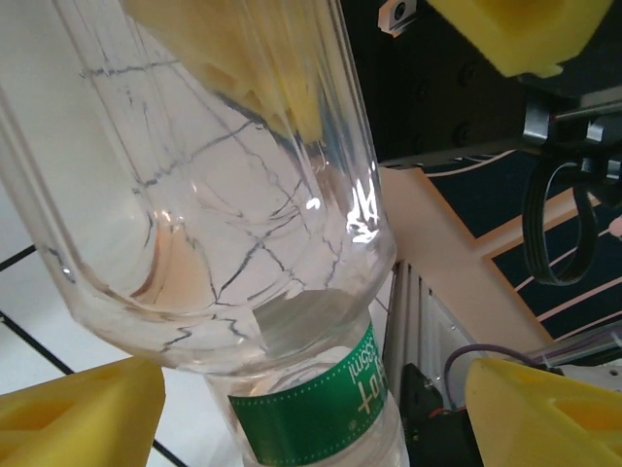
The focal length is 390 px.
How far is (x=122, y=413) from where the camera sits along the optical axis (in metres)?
0.074

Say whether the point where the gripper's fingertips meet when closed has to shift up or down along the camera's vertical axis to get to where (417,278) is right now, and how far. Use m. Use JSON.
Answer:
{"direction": "down", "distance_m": 0.038}

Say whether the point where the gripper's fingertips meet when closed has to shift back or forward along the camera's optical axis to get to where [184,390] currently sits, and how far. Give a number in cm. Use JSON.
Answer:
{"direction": "forward", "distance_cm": 14.9}

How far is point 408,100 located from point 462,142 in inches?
1.05

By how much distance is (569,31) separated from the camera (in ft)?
0.164

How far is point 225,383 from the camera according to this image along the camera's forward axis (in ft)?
0.253

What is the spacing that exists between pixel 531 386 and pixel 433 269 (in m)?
0.588

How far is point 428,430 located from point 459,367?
0.254 metres

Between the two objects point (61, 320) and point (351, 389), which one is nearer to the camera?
point (351, 389)

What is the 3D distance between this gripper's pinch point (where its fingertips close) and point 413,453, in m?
0.337

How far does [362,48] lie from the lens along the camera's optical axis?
121 millimetres

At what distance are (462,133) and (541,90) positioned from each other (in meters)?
0.020

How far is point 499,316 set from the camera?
2.141ft

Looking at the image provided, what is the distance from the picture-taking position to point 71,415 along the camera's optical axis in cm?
6.3

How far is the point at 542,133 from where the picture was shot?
8.7cm

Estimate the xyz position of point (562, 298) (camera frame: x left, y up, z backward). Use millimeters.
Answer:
(-404, -100, -608)

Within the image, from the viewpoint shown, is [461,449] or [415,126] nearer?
[415,126]

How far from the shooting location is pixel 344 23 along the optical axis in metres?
0.119

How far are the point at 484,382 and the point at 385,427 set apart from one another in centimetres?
2.5

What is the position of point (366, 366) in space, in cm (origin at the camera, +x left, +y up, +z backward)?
(-1.2, -2.8, -8.1)

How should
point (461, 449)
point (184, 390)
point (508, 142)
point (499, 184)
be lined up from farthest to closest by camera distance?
point (499, 184) > point (461, 449) > point (184, 390) > point (508, 142)

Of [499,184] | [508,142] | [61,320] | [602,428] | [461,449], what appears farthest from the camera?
[499,184]

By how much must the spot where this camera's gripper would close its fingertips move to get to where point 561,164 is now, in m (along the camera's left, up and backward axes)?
(-0.078, 0.056, -0.026)

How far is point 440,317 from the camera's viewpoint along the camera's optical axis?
2.059ft

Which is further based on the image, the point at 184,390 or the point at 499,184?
the point at 499,184

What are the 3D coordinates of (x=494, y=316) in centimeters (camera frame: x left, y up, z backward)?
(-31.7, -13.9, -65.5)

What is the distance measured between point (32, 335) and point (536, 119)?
0.238m
